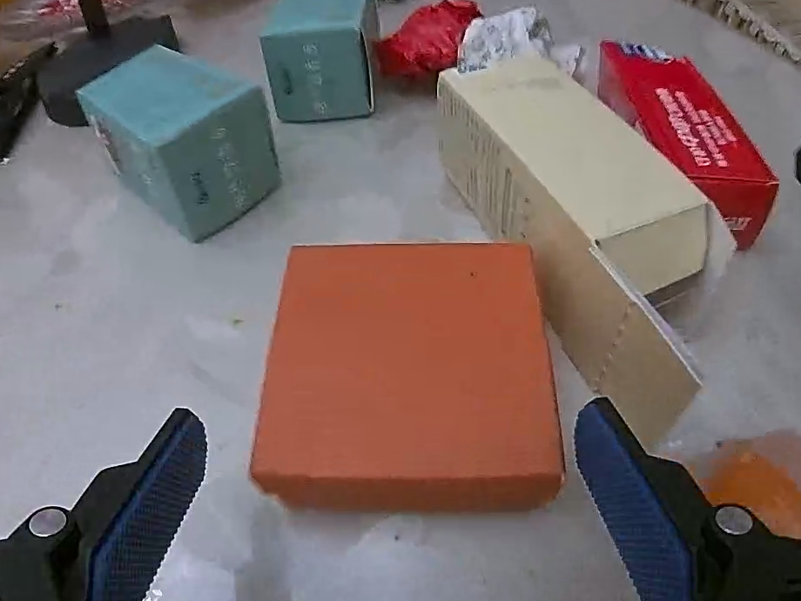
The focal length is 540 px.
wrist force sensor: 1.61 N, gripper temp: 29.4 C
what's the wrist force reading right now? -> The wrist force sensor reads 1.61 N.
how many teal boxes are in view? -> two
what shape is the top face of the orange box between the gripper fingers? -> roughly square
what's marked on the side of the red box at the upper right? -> It has white printed lettering on its side.
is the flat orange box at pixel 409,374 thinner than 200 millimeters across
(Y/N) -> Y.
